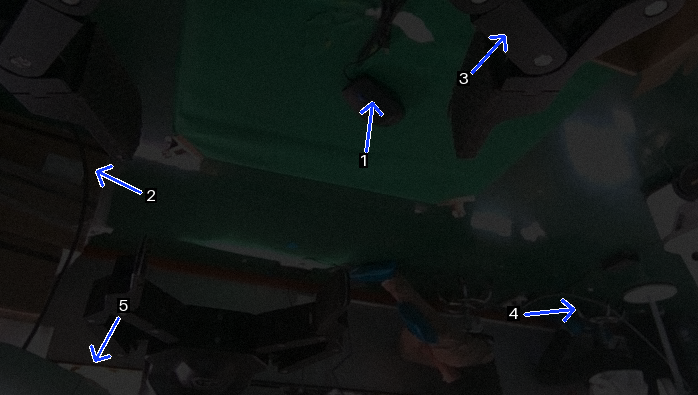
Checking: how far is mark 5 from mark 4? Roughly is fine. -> 3.3 metres.
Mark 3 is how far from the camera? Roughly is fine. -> 0.1 metres.
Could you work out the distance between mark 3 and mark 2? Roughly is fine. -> 2.2 metres.
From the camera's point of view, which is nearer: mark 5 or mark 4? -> Mark 5.
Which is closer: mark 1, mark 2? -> Mark 1.
